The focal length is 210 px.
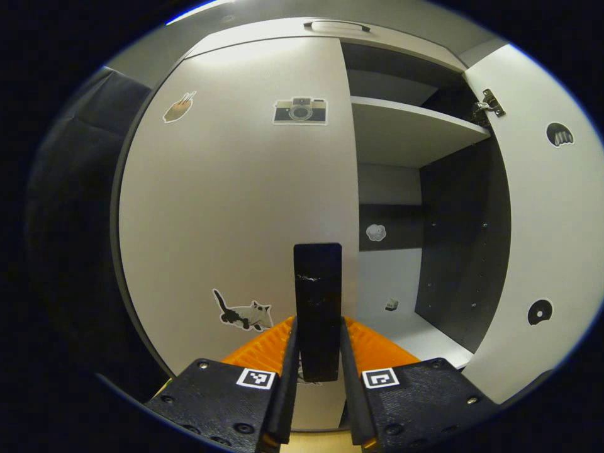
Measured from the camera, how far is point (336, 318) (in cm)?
11.7

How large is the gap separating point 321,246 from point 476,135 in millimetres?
284

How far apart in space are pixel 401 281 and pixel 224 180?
1.353 feet

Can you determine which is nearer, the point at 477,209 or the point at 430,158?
the point at 477,209

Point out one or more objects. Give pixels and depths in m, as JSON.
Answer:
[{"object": "side wall", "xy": [462, 251], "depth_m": 0.251}, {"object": "black handle", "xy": [318, 308], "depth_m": 0.118}, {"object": "black-and-white cat sticker", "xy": [244, 312], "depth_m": 0.148}, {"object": "shelf", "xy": [409, 129], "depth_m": 0.209}]

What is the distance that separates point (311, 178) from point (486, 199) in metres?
0.257

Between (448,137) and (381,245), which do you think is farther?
(381,245)

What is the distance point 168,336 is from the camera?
0.150 meters

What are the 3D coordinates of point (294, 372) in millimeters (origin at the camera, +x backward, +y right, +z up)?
(-75, -6, -82)

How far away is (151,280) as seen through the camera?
148 millimetres

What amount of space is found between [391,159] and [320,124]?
25.7cm

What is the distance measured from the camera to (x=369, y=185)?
1.271 feet

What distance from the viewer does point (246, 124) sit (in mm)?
144

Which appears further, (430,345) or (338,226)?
(430,345)

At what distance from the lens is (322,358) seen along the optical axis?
0.117m

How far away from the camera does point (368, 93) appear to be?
0.994 feet

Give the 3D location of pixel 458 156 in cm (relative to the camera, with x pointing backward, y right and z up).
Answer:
(-24.1, 25.8, 13.7)

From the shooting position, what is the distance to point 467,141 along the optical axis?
0.199 meters
